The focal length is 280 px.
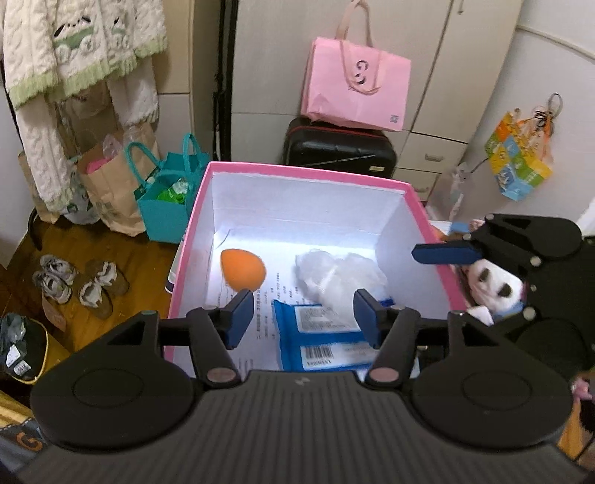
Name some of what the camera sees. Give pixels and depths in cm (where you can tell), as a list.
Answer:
- printed paper (267, 297): 28.1 cm
- blue packet (321, 337): 23.9 cm
- pink box (308, 172): 26.0 cm
- white mesh puff (337, 277)
- orange sponge (243, 271): 27.3 cm
- plush toy (490, 283): 27.7 cm

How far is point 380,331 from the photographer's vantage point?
0.106m

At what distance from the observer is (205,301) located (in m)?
0.259

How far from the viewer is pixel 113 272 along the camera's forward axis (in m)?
0.900

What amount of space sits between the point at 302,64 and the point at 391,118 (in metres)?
0.338

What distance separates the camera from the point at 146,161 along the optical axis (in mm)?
861

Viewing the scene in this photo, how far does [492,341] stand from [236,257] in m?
0.248

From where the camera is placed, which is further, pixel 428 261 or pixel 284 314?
pixel 284 314

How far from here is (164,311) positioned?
894 millimetres

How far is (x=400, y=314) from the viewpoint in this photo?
10.0cm

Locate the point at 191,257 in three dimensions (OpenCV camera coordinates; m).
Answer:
(-0.080, 0.020, 0.192)

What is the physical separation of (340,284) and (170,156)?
3.041 feet

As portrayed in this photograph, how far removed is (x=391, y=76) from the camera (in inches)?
29.44

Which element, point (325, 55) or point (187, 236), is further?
point (325, 55)

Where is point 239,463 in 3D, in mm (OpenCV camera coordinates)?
(-10, 39, 33)

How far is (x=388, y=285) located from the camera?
0.991 ft

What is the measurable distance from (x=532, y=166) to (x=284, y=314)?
900mm
